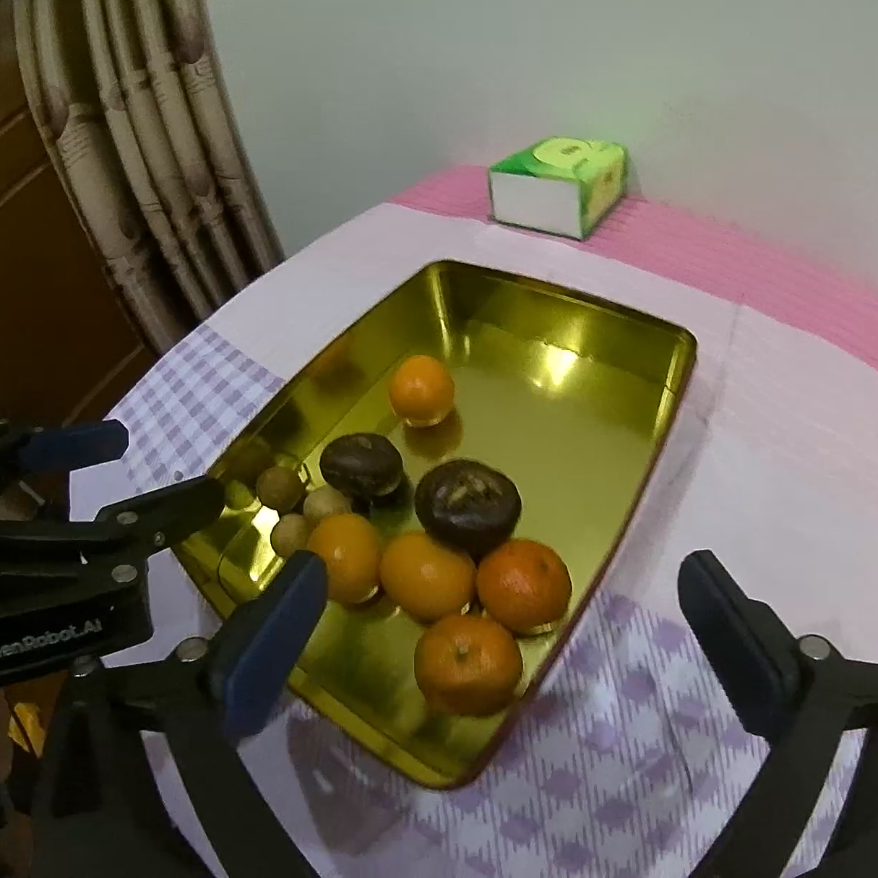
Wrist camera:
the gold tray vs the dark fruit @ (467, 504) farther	the gold tray
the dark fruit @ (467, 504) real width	4 cm
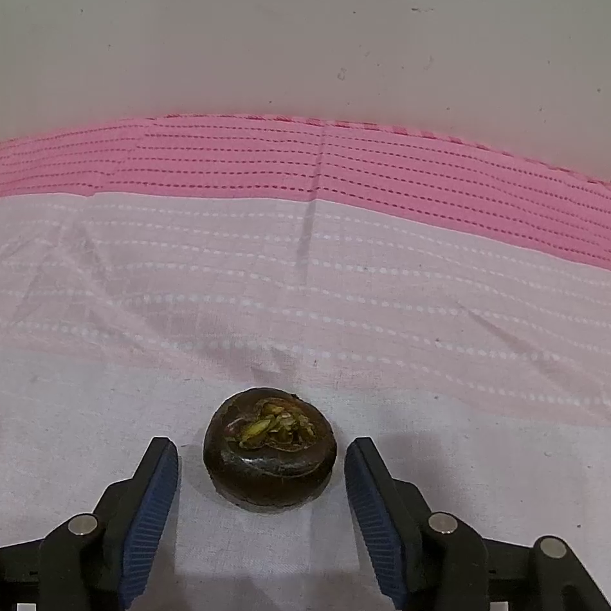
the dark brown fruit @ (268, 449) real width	4 cm
